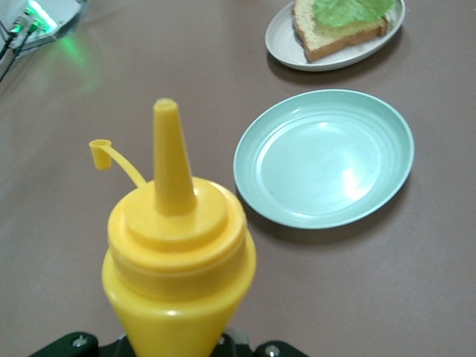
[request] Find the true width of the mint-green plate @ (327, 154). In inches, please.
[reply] 7.8 in
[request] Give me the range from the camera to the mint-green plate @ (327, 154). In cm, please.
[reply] 39.4 cm
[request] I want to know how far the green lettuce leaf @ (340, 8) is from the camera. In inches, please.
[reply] 18.7 in
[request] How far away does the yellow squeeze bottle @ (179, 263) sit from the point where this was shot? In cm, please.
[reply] 9.1 cm
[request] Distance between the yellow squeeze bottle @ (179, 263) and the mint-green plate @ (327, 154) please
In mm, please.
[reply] 341 mm
